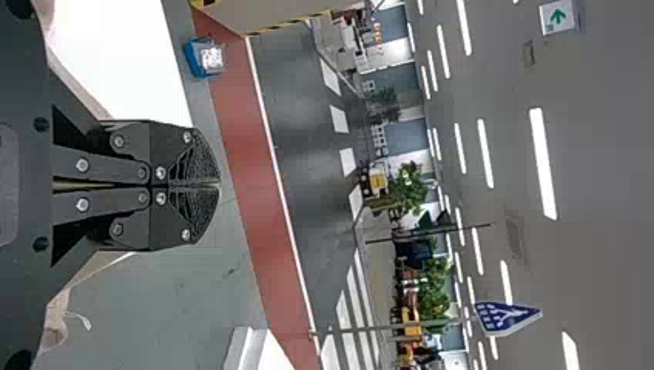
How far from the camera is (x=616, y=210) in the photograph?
264.6 cm

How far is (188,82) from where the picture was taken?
2035mm

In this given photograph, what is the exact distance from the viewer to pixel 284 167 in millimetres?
3521

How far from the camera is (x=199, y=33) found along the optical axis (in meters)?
2.327

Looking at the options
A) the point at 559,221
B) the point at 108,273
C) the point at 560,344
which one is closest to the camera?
the point at 108,273

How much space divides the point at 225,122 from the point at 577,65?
114.24 inches

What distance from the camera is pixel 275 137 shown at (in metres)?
3.408

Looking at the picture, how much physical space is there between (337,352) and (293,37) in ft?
14.172

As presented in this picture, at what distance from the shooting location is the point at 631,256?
2584mm

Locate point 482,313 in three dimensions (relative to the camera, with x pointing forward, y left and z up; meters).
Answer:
(2.876, -1.295, -1.126)

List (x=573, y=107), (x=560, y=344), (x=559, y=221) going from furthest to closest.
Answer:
(x=560, y=344) > (x=559, y=221) > (x=573, y=107)

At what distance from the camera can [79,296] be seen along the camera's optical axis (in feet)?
3.742

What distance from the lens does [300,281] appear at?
130.85 inches

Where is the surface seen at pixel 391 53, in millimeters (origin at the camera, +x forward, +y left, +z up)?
(11479, -2024, 4487)

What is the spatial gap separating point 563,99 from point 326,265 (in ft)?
10.371

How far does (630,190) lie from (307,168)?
3165 millimetres

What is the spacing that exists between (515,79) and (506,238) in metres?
3.015

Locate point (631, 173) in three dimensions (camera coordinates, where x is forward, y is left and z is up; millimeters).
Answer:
(2399, -2165, 74)

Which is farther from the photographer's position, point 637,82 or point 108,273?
point 637,82

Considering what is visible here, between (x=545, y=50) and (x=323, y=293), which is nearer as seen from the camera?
(x=545, y=50)

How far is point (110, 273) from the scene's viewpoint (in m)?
1.263

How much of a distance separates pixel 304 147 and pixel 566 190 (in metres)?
2.984

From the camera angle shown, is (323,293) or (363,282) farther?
(363,282)
